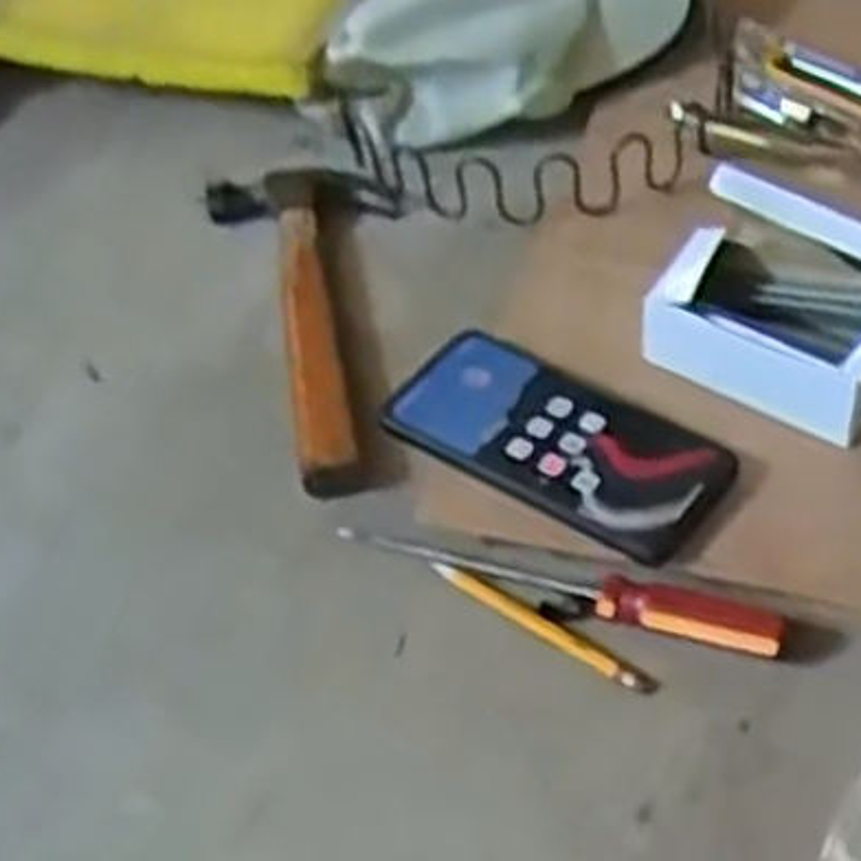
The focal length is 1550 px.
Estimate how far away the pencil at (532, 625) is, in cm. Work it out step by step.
Edges: (435, 562), (652, 692)
Physical span across the view ≈ 11.4 cm
Span in pixels = √((652 - 435)² + (692 - 562)²) = 253 px
Depth = focal length × physical span / span in pixels = 1550 × 11.4 / 253 = 69.8 cm
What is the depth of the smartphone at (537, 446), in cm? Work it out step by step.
Edges: (415, 372), (706, 516)
Physical span across the view ≈ 15.6 cm
Span in pixels = √((706 - 415)² + (516 - 372)²) = 325 px
Depth = focal length × physical span / span in pixels = 1550 × 15.6 / 325 = 74.4 cm
